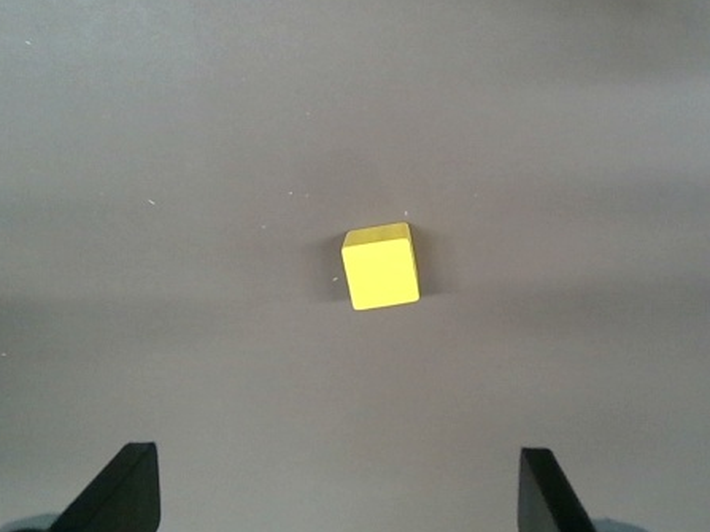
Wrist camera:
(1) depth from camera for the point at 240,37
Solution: Approximately 44.7 cm
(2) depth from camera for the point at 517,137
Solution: Approximately 45.7 cm
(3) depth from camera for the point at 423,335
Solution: Approximately 51.4 cm
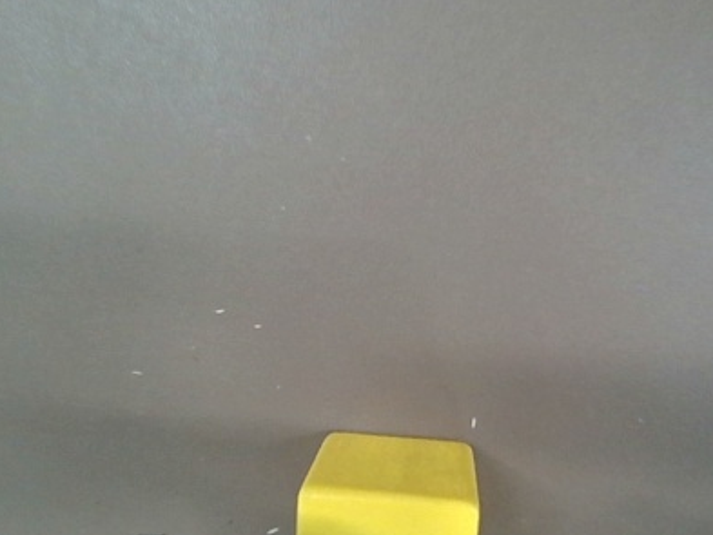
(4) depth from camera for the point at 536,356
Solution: Approximately 22.5 cm
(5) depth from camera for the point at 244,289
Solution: Approximately 23.2 cm
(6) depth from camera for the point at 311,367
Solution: Approximately 23.3 cm
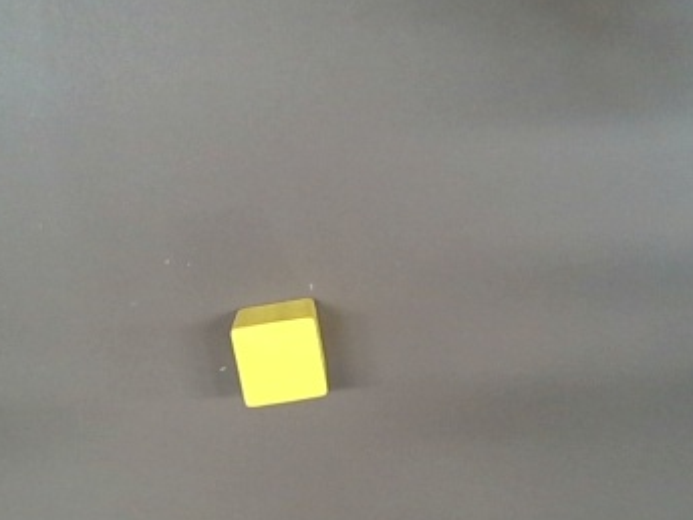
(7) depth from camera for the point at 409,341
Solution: Approximately 50.4 cm
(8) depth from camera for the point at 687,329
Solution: Approximately 51.3 cm
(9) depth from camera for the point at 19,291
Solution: Approximately 48.1 cm
